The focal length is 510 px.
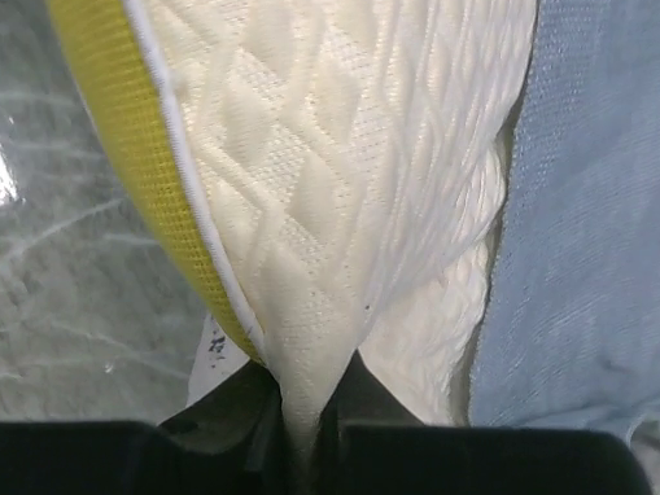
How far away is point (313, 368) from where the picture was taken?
10.1cm

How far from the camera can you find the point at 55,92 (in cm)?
30.4

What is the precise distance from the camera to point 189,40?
0.309ft

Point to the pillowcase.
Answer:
(632, 219)

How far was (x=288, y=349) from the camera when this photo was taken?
9.8cm

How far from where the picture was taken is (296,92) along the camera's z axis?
0.10 metres

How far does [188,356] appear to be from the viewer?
336 mm

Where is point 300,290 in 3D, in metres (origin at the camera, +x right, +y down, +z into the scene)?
(-0.006, 0.009, 0.101)

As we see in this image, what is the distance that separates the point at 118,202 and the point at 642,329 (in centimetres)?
37.5

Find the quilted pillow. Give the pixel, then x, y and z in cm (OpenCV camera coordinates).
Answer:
[333, 154], at (0.1, -2.0, 10.9)

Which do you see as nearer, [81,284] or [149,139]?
[149,139]

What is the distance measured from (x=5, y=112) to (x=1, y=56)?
31 mm

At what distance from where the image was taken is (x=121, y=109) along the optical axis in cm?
9.5

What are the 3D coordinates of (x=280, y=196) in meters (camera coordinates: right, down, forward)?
(-0.010, -0.010, 0.103)

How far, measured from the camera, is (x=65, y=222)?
0.31 m

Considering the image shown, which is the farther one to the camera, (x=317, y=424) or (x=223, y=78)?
(x=223, y=78)

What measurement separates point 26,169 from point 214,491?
0.31 meters

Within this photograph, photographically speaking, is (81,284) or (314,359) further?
(81,284)

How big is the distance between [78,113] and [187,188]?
257mm
